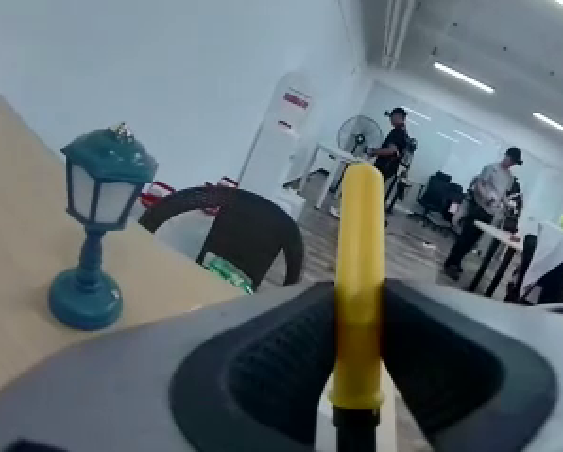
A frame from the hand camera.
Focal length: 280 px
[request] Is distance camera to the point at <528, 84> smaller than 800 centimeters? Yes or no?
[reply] Yes.
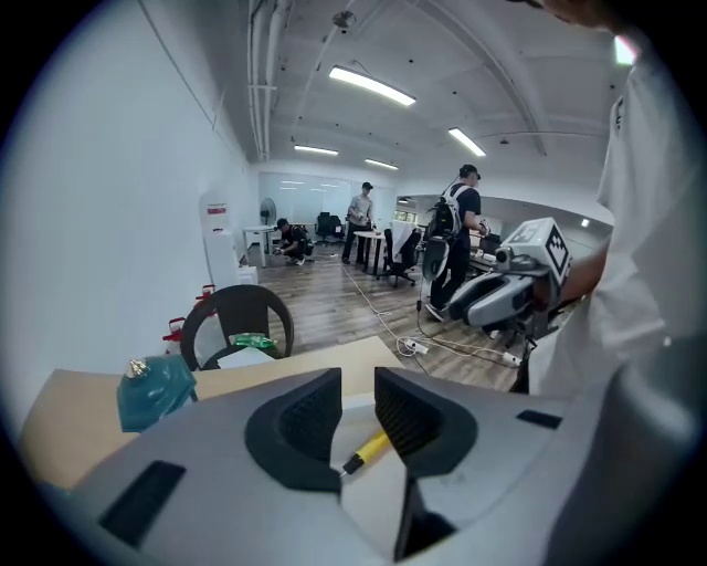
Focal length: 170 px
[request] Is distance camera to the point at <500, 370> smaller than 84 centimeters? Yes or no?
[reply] No.
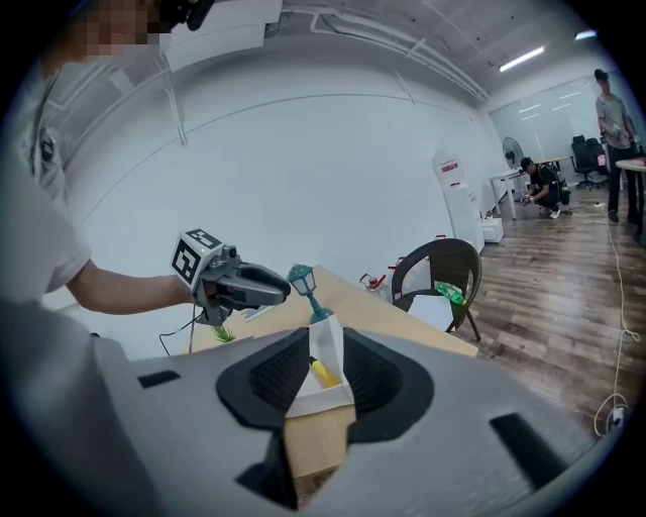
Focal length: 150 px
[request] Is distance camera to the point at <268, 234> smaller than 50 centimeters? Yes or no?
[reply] No.
